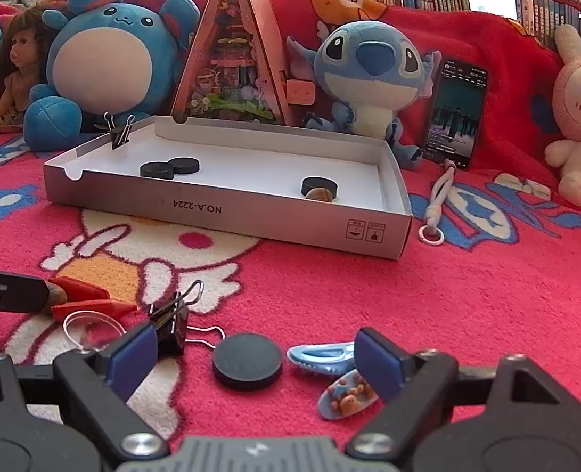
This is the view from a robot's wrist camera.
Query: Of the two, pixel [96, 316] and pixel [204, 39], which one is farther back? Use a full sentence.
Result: Between pixel [96, 316] and pixel [204, 39], the greater distance from the camera belongs to pixel [204, 39].
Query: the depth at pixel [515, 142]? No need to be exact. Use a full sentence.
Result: The depth of pixel [515, 142] is 21 inches.
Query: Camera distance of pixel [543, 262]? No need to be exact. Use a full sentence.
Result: Measured from the camera, pixel [543, 262] is 12 inches away.
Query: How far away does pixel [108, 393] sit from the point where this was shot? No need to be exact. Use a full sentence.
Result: From the lens, pixel [108, 393] is about 3 inches away.
